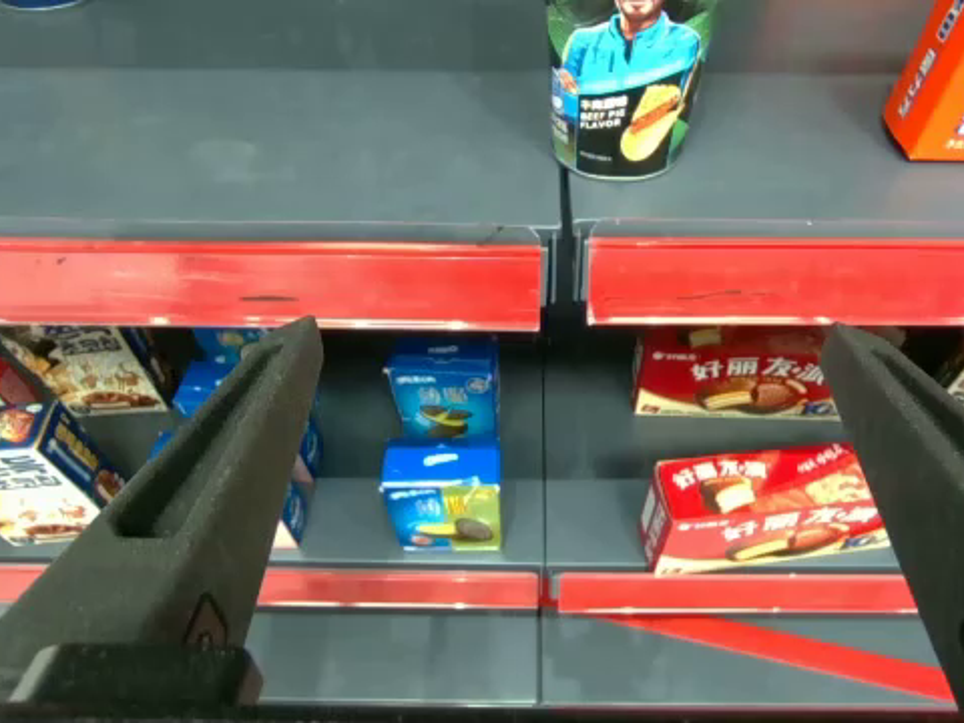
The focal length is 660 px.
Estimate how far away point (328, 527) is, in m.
0.595
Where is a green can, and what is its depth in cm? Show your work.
Location: (631, 91)
Edge pixels: (551, 90), (695, 90)
Size in pixels = 695 - 551 = 144 px
Physical size ~ 6.3 cm
Distance = focal length * physical size / size in pixels = 660 * 6.3 / 144 = 28.9 cm
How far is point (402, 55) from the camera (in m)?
0.370
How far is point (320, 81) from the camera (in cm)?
35.3
